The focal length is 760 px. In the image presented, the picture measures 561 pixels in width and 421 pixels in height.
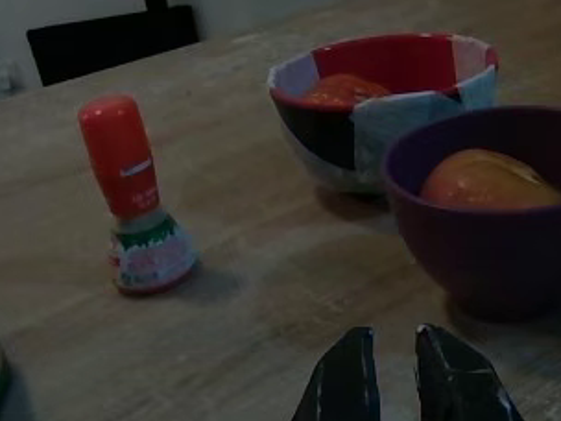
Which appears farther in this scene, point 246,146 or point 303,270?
point 246,146

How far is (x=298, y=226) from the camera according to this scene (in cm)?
41.2

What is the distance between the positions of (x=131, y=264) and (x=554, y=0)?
0.58 m

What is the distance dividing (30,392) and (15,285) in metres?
0.10

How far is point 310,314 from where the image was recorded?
1.095ft

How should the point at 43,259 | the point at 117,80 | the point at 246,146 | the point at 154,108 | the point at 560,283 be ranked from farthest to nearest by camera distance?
the point at 117,80 → the point at 154,108 → the point at 246,146 → the point at 43,259 → the point at 560,283

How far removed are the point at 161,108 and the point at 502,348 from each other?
422 millimetres

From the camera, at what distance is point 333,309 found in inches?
13.14

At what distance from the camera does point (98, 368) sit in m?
0.33

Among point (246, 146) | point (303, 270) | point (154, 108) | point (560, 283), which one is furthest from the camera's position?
point (154, 108)

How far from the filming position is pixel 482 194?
28.8 centimetres

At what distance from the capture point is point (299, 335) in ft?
1.05

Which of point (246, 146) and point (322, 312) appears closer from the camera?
point (322, 312)

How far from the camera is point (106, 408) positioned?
0.985ft

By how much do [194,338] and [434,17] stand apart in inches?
21.48

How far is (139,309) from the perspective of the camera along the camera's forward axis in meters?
0.36

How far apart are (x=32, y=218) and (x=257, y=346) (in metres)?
0.22

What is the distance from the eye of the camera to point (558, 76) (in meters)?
0.56

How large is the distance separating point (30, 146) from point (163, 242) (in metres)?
0.28

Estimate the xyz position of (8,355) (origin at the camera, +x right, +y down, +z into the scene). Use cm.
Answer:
(-12.3, 6.6, 34.7)

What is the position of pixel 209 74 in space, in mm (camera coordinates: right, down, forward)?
(-64, -126, 710)

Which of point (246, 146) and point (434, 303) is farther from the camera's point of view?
point (246, 146)

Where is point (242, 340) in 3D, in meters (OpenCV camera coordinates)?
(-0.016, 0.056, 0.324)
